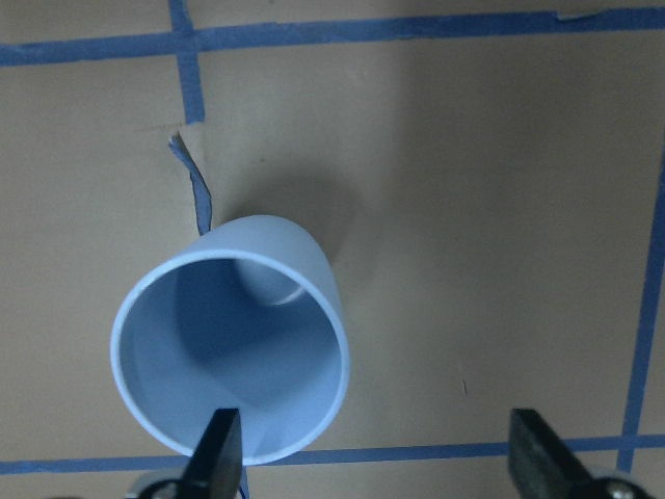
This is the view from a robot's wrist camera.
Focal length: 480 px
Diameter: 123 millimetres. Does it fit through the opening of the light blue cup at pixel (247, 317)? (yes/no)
no

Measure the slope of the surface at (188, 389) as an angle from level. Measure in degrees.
about 90 deg

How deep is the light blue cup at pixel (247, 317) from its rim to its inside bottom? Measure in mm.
about 105 millimetres

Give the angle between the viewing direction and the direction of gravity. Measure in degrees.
about 17 deg

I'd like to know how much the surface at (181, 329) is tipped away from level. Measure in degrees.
about 84 deg

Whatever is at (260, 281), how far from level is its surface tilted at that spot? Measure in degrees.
about 6 deg

